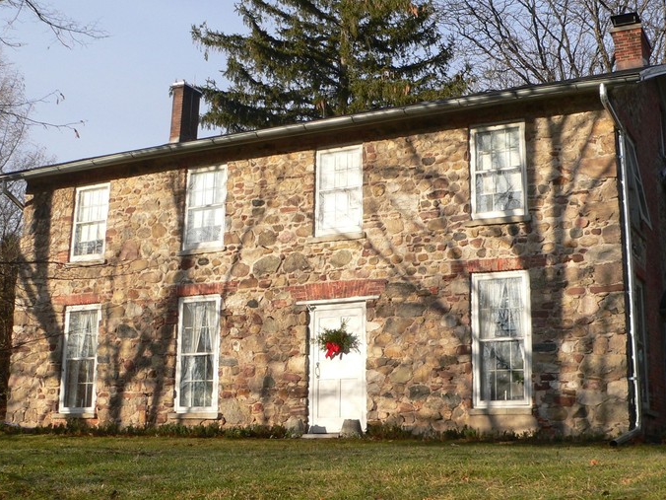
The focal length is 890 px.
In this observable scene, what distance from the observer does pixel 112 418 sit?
15.8 metres

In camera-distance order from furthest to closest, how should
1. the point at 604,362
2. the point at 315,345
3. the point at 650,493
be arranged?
the point at 315,345 → the point at 604,362 → the point at 650,493

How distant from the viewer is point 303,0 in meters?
27.4

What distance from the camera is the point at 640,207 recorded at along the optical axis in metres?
14.1

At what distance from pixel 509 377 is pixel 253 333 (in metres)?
4.38

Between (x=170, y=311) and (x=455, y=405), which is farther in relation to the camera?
(x=170, y=311)

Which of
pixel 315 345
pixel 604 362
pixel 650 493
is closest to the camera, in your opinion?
pixel 650 493

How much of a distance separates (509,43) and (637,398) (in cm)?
1755

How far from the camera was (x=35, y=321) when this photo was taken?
670 inches

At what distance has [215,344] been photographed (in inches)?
592

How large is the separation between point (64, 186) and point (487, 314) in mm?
8991

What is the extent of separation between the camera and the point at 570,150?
12.8 m

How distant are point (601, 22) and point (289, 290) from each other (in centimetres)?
1587

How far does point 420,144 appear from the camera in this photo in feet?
45.9

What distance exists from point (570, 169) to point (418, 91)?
13321mm

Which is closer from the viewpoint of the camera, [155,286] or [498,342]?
[498,342]

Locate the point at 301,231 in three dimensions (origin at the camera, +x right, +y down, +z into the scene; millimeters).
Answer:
(-510, -308, 14661)

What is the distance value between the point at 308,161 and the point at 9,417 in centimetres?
772

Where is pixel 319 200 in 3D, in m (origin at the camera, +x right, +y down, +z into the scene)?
(-0.22, -0.81, 14.71)

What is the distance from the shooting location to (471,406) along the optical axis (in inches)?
503

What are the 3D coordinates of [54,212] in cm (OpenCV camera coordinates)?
(-542, -73, 1743)

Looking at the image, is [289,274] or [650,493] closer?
[650,493]

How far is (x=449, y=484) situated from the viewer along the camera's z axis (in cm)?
733
